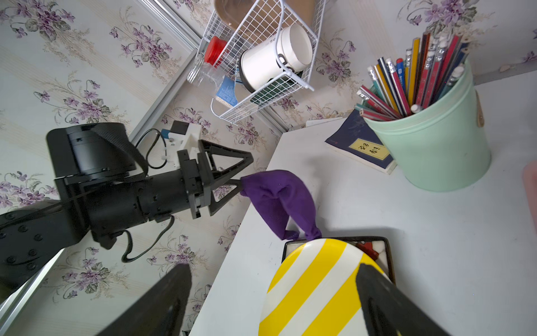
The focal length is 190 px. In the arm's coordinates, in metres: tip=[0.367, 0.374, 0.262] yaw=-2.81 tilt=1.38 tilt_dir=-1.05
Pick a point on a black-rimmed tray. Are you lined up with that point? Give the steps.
Black-rimmed tray: pixel (387, 250)
Spot straight below the gripper: below the picture
Offset right in the picture ≈ 0.002 m
Offset up in the picture ≈ 0.090 m
Picture right, in the arm's axes = (cos(yaw), sin(yaw)) = (cos(-2.81), sin(-2.81)) = (-0.946, -0.326)
Picture up, in the arm's axes = (-sin(yaw), cos(yaw)) = (0.326, -0.946)
Move = offset right × picture right + offset up × picture up = 0.002 × (-0.946, -0.326) + 0.090 × (0.326, -0.946) = (0.027, -0.086) m
Target = tip + move = (0.367, 0.374) + (0.027, -0.086) = (0.394, 0.288) m
Length of the move = √(0.027² + (-0.086)²) = 0.090 m
Lined up (within 0.02 m)? 0.090 ≥ 0.02, so no
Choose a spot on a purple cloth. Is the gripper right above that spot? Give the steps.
Purple cloth: pixel (278, 197)
Spot straight below the gripper: below the picture
Offset right in the picture ≈ -0.118 m
Offset up in the picture ≈ 0.195 m
Picture right, in the arm's axes = (cos(yaw), sin(yaw)) = (cos(-2.81), sin(-2.81)) = (-0.946, -0.326)
Picture up, in the arm's axes = (-sin(yaw), cos(yaw)) = (0.326, -0.946)
Move = offset right × picture right + offset up × picture up = -0.118 × (-0.946, -0.326) + 0.195 × (0.326, -0.946) = (0.175, -0.146) m
Target = tip + move = (0.367, 0.374) + (0.175, -0.146) = (0.542, 0.228) m
Length of the move = √(0.175² + (-0.146)²) = 0.228 m
Lined up (within 0.02 m)? 0.228 ≥ 0.02, so no
